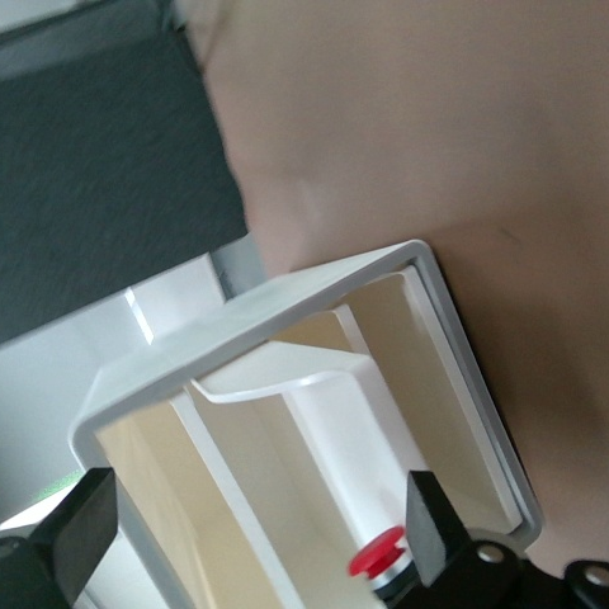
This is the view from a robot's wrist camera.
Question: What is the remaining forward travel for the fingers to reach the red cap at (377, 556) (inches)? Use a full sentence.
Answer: The remaining forward travel before the fingers are even with the red cap at (377, 556) is 3.6 inches.

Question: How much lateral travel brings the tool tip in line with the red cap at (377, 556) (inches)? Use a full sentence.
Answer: Seen from the wrist camera, the red cap at (377, 556) is offset from the fingertips by 2.2 inches to the right.

